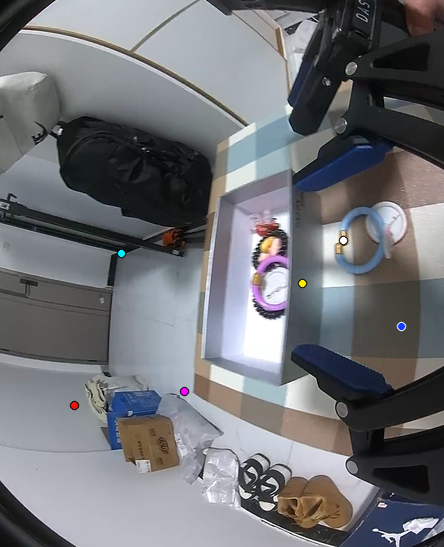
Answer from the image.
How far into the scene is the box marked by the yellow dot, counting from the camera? Estimated at 170 mm.
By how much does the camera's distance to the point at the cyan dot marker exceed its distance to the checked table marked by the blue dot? By about 2070 mm.
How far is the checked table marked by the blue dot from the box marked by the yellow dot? I get 94 mm.
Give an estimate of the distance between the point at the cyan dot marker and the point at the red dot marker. Roughly 1555 mm in a straight line.
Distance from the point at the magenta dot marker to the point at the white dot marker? Roughly 1099 mm.
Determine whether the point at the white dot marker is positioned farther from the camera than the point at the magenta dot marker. no
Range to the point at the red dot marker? Depth: 1171 mm.
